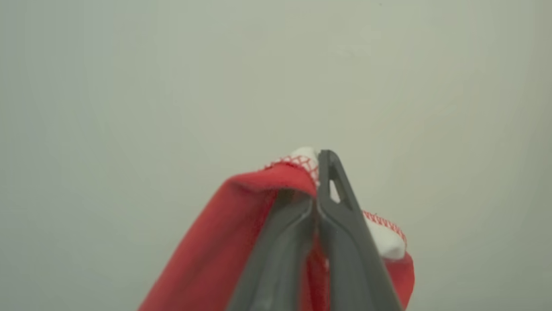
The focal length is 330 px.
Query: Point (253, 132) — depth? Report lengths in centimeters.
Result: 56.7 cm
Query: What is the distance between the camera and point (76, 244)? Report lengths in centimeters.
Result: 57.2 cm
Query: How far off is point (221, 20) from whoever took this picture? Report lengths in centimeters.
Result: 52.3 cm
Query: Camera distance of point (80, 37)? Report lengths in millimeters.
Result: 514 mm
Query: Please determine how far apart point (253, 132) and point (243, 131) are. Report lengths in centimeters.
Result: 1.6 cm
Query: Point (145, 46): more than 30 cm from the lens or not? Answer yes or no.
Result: yes
